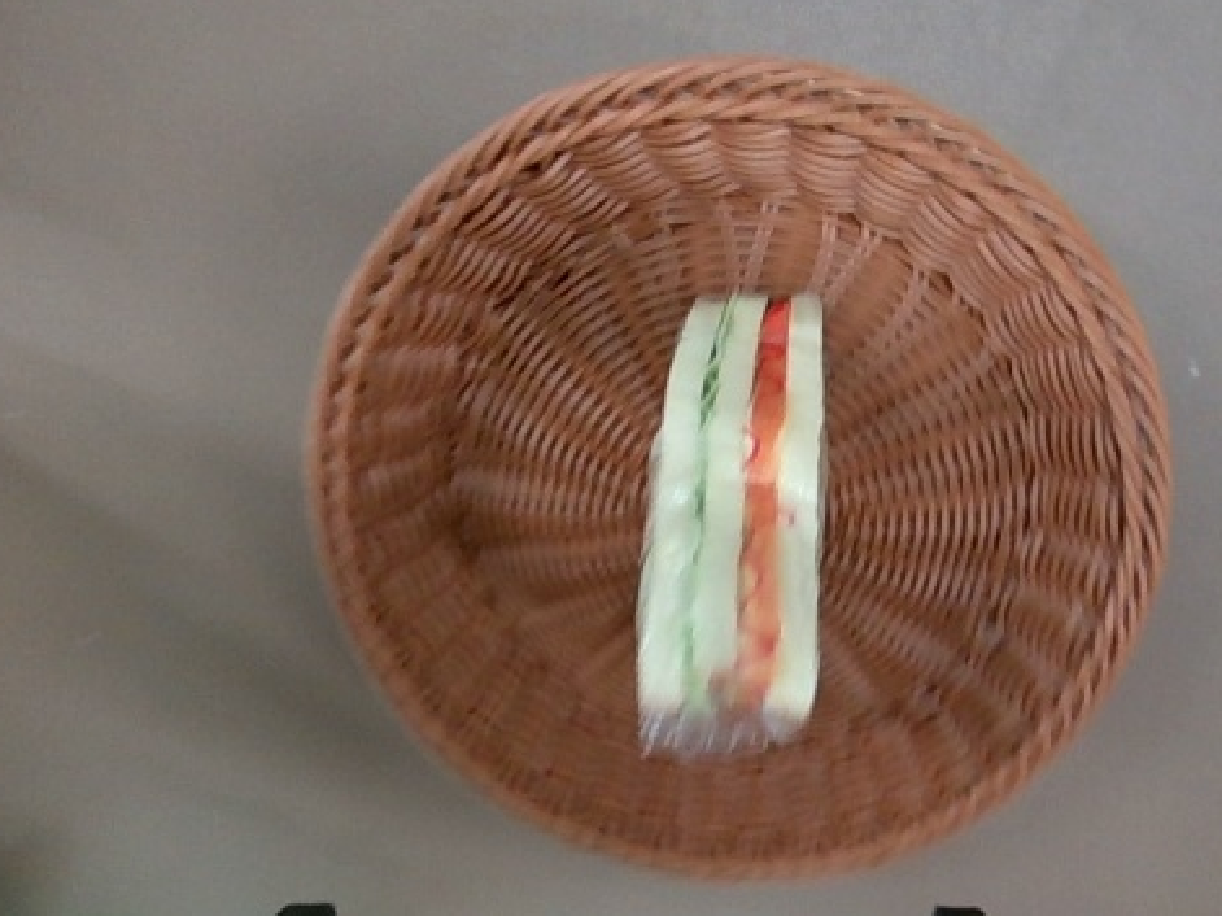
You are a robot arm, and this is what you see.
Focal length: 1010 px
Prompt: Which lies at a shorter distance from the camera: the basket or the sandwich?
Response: sandwich

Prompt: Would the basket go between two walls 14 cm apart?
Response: no

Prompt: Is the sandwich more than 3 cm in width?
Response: yes

